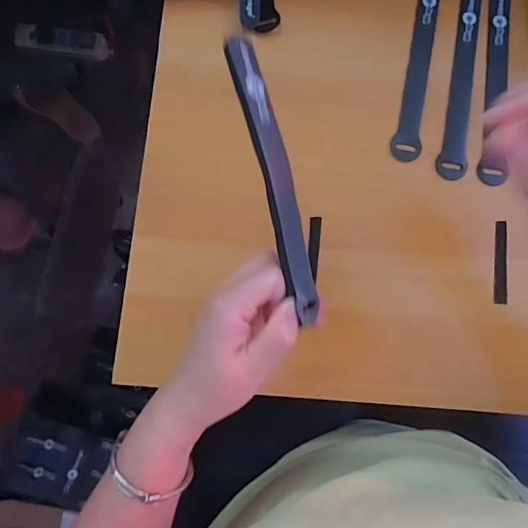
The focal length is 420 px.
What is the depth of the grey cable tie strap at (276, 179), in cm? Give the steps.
Endpoints: (238, 35), (313, 323)
True size ~ 19.5 cm
Size in pixels = sqrt((313 - 238)**2 + (323 - 35)**2) = 298 px
Depth = focal length * true size / size in pixels = 420 * 19.5 / 298 = 27.5 cm
